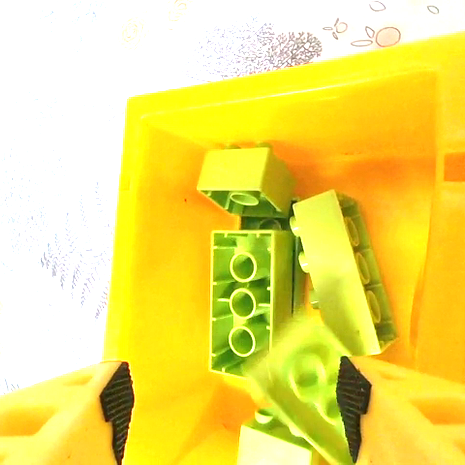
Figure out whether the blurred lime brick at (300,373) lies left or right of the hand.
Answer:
right
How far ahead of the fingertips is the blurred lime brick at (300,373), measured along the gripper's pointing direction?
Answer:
3.0cm
